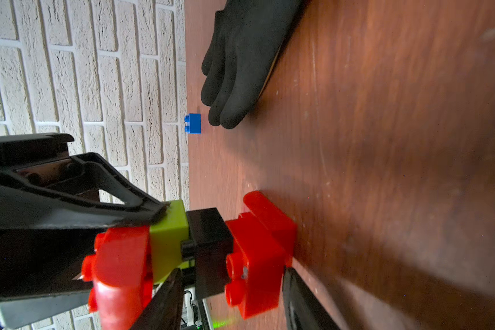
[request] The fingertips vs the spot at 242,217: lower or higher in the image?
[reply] Lower.
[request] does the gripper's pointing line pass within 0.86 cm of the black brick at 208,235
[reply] No.
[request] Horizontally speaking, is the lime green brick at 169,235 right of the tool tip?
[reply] No.
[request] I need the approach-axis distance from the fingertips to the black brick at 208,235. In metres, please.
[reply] 0.014 m.
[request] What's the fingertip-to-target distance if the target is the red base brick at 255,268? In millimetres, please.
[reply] 14 mm.
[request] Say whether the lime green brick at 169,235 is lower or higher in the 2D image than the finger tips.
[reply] Higher.
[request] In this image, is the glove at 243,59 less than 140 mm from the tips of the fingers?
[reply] Yes.
